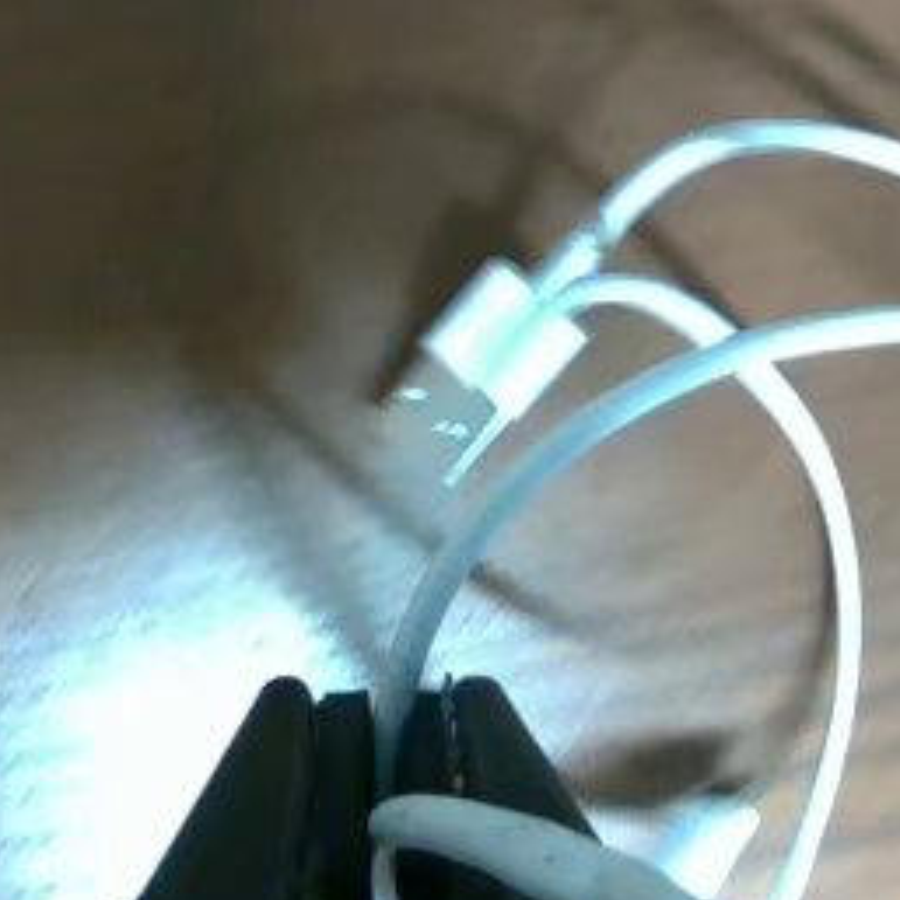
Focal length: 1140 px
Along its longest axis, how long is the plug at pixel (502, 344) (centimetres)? Around 2.4 cm, longest side.
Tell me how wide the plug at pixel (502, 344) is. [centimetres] Best guess: 1.5 cm.
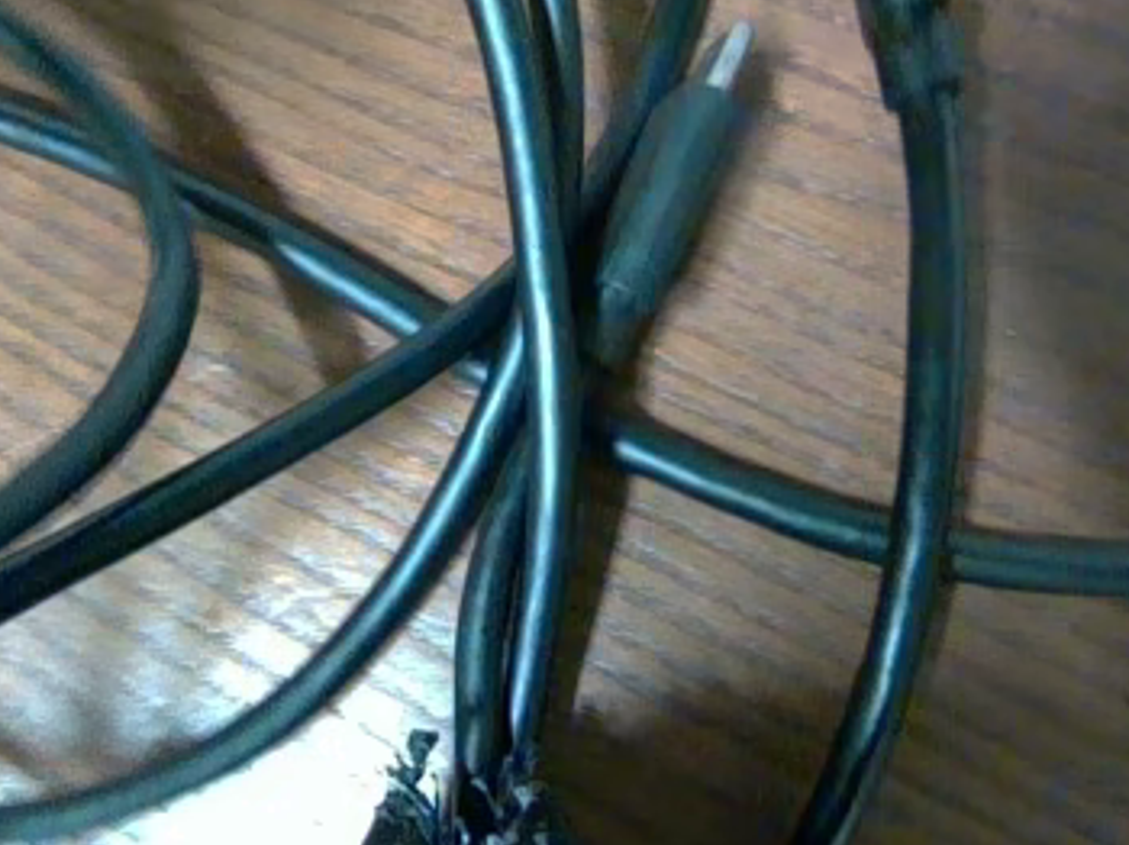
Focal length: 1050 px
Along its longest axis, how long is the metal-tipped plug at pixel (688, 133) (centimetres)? Around 3.6 cm, longest side.
